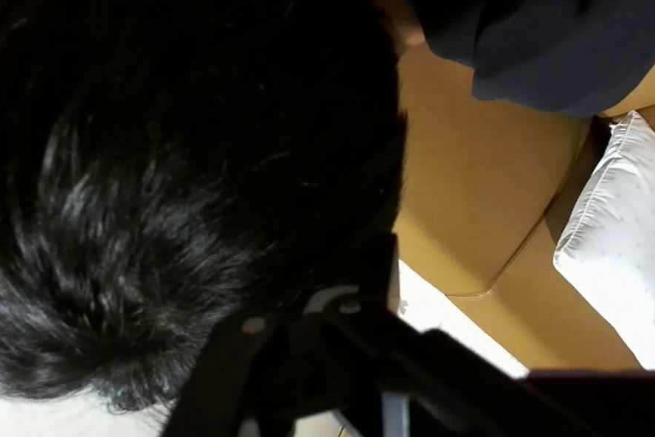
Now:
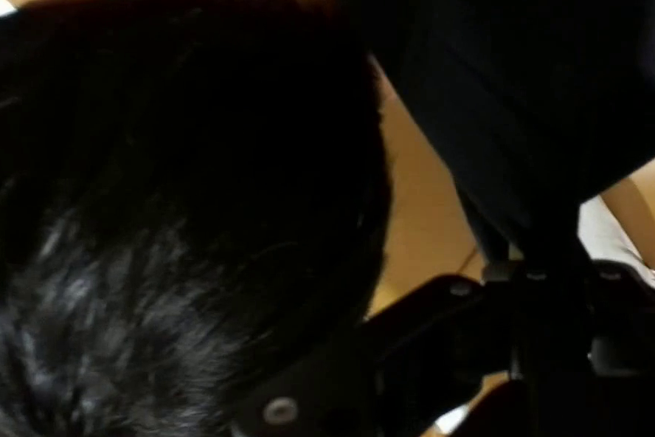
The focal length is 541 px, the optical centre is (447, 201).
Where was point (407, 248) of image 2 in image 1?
[469, 218]
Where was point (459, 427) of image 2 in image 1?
on the gripper
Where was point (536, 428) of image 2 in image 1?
on the gripper
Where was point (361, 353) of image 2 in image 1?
on the gripper
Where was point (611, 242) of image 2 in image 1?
out of view
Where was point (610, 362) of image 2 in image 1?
on the gripper
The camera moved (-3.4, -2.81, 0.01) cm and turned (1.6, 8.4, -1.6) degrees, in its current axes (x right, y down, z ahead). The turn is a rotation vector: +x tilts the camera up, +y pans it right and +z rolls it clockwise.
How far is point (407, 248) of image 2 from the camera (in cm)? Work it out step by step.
In image 1: (469, 218)
Lens distortion: small
Without the rotation = (469, 218) rotated by (-1.6, -8.4, 1.6) degrees = (389, 233)
Disparity in x = 389 − 407 = -18 px
Pixels from centre = 389 − 447 = -58 px
Depth = (focal length × move right − pixels from centre × move ahead) ÷ disparity = (541 × (-3.4) − (-58) × 0.01) ÷ (-18) = (-1839.4 − (-0.58)) ÷ (-18) = -1838.82 ÷ (-18) = 102.2 cm
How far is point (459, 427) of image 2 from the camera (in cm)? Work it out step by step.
In image 1: it moves with the camera, so can't triangulate
Depth ≈ 8.6 cm
